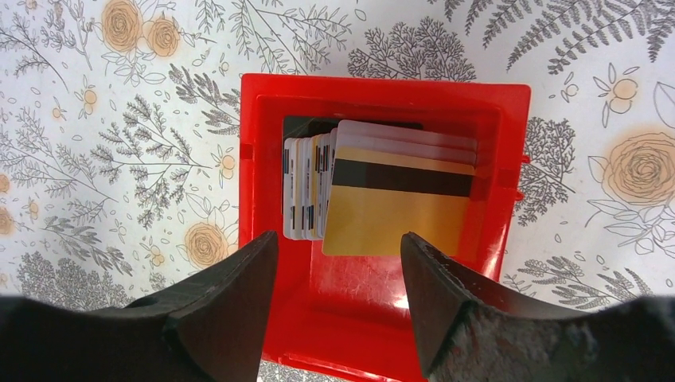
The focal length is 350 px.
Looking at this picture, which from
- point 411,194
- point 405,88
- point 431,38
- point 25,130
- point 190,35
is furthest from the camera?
point 25,130

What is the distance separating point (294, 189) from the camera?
0.177m

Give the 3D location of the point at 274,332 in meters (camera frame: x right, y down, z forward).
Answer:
(-0.042, 0.087, 0.217)

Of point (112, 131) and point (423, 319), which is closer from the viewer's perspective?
point (423, 319)

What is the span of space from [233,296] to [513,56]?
0.624ft

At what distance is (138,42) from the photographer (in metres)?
0.258

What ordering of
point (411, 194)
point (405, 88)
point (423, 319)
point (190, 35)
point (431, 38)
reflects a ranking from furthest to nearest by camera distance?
point (190, 35)
point (431, 38)
point (411, 194)
point (405, 88)
point (423, 319)

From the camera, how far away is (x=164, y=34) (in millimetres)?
251

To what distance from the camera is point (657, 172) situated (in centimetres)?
18.0

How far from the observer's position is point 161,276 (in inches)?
11.41

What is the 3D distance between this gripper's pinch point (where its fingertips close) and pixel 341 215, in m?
0.022

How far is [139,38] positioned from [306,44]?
0.136 m

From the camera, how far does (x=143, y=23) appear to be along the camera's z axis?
0.254 metres

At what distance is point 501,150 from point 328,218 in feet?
0.271

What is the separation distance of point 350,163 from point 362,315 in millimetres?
127

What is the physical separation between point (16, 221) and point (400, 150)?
38.6 cm

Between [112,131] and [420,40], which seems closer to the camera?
[420,40]

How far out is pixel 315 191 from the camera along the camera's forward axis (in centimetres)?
17.5

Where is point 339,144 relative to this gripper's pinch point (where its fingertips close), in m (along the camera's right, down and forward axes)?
(0.000, -0.042, 0.013)

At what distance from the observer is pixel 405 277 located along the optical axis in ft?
0.454

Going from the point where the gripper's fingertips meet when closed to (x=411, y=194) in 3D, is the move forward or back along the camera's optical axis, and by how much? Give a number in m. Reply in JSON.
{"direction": "forward", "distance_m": 0.020}

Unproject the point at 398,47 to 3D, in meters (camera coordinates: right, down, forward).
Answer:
(0.035, -0.089, 0.206)

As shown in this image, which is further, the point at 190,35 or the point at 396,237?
the point at 190,35

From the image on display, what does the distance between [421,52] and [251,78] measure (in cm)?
10.7

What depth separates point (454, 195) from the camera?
0.562 ft

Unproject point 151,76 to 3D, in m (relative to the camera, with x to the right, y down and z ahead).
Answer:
(-0.144, -0.091, 0.260)

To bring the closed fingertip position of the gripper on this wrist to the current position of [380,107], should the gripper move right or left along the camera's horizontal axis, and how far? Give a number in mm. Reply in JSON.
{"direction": "right", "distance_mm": 18}
